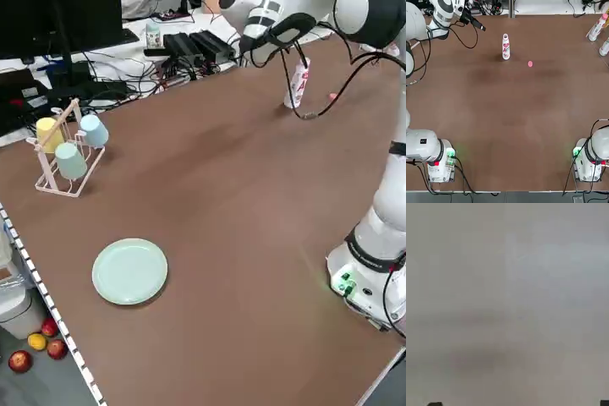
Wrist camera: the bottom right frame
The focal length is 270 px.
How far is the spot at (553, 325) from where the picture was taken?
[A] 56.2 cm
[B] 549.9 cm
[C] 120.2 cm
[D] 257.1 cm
A
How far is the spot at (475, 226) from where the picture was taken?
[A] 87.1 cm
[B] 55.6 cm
B
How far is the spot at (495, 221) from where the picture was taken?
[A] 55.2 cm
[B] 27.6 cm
A
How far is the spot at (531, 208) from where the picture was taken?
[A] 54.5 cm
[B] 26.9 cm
A
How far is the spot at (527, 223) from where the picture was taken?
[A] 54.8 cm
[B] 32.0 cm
A
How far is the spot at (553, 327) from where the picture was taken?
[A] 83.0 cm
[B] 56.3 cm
B
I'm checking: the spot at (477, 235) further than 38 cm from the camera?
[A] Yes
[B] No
A
